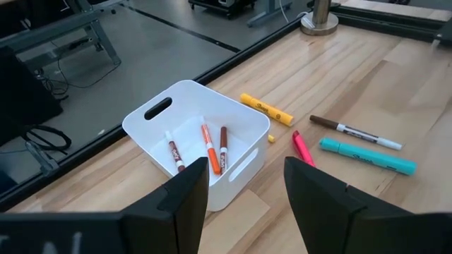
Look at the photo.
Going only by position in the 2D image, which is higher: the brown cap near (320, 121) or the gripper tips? The brown cap near (320, 121) is higher in the 2D image.
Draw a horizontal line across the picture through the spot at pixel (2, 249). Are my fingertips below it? No.
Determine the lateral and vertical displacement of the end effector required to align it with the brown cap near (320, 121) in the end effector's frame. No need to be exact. You'd move 15 cm right and 6 cm down.
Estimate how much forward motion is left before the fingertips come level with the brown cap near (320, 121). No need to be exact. Approx. 27 cm.
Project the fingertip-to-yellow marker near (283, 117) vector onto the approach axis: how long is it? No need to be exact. Approximately 28 cm.
